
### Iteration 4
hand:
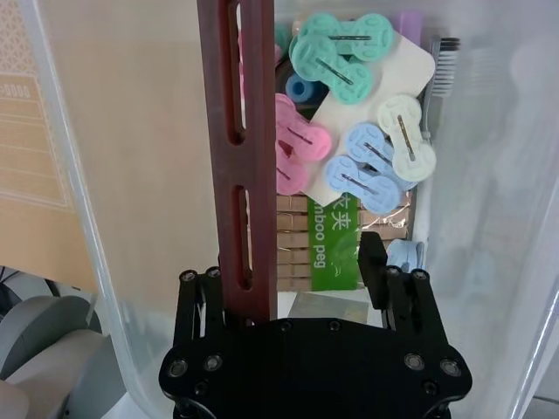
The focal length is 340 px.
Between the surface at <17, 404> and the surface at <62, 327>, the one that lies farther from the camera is the surface at <62, 327>.
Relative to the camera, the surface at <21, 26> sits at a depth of 0.359 m.

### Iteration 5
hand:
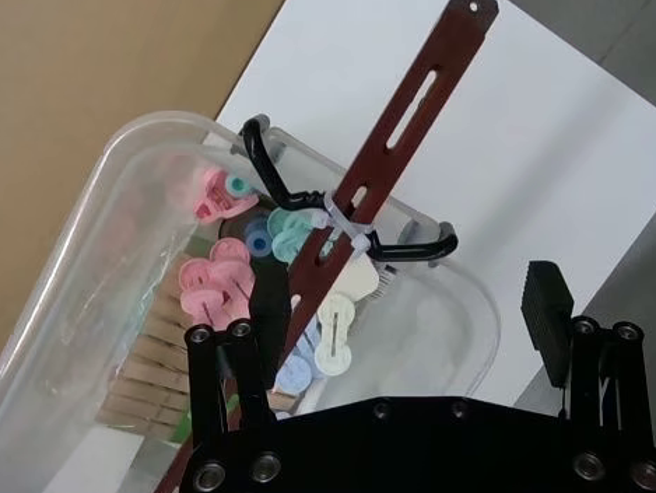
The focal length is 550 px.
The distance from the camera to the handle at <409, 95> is 0.201 m.
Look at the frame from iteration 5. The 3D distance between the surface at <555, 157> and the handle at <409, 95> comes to 0.218 m.
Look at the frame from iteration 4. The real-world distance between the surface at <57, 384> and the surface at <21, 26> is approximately 0.456 m.
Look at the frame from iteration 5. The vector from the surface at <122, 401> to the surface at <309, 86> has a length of 0.244 m.
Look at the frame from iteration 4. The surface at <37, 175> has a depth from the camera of 0.440 m.
